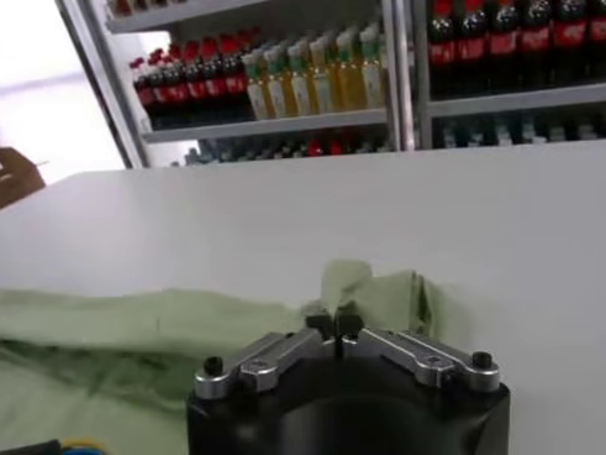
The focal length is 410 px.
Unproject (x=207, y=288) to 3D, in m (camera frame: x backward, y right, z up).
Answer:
(-0.433, -0.099, -0.064)

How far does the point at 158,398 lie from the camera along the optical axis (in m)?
0.31

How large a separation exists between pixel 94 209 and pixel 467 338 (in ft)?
2.08

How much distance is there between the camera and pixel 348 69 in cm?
111.9

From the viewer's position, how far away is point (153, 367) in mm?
329

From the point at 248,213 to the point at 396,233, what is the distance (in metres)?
0.22

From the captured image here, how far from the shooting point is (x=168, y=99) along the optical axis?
1.37 m

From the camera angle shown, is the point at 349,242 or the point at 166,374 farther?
the point at 349,242

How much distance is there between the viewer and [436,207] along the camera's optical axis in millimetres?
472

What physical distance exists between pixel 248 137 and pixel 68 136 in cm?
153.6

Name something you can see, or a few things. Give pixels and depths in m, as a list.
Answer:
- shirt (111,327): 0.362 m

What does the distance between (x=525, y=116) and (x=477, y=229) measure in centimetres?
94.4

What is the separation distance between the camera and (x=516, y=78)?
3.244ft

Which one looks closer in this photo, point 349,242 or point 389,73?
point 349,242

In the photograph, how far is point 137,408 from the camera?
306 mm

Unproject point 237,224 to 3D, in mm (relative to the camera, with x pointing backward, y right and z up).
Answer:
(-545, -85, 4)

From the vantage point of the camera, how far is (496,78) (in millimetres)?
1001

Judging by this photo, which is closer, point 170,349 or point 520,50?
point 170,349
